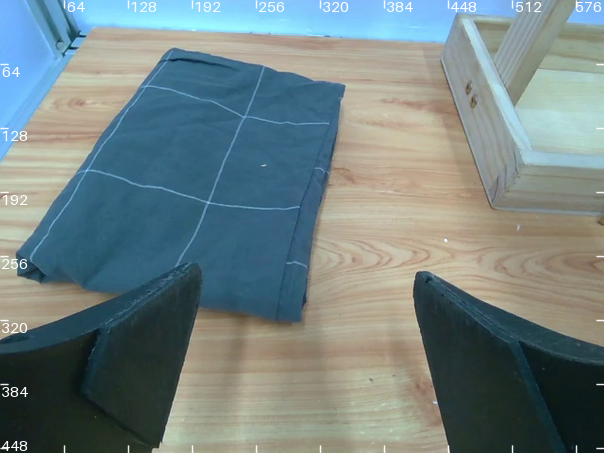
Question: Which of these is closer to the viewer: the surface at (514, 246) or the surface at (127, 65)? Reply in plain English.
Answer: The surface at (514, 246).

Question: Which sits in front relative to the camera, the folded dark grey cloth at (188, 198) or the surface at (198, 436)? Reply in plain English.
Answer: the surface at (198, 436)

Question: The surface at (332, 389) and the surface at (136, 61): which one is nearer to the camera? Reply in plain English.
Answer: The closer one is the surface at (332, 389).

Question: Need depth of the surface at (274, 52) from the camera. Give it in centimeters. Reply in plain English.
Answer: The surface at (274, 52) sits about 42.9 cm away.

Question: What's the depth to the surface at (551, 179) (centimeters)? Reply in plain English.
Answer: Estimated at 27.0 cm.

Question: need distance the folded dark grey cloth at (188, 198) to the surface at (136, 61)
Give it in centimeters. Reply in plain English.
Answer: 24.7 cm or so.

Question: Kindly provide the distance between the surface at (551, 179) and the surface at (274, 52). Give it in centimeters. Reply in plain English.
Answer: Somewhere around 32.1 cm.

